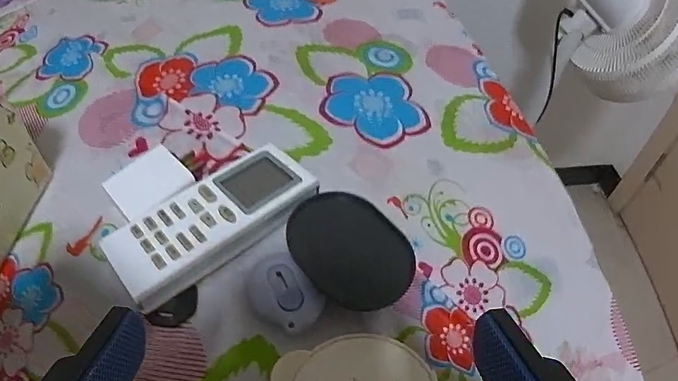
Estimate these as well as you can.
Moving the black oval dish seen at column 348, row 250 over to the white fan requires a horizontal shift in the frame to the right.
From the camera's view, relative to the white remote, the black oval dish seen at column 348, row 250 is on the right.
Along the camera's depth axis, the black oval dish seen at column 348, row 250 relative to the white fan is closer.
